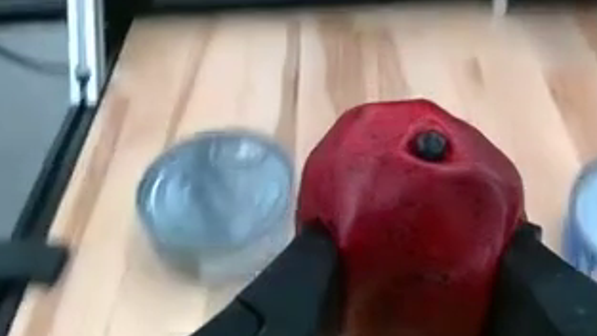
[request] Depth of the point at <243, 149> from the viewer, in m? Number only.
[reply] 0.357
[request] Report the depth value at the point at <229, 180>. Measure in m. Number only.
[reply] 0.343
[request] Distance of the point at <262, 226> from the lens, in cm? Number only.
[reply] 31.9
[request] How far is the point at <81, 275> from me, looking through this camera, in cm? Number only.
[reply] 34.3
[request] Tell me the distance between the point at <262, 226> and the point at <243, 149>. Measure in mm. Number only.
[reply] 57
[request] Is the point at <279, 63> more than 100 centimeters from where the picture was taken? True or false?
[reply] False.
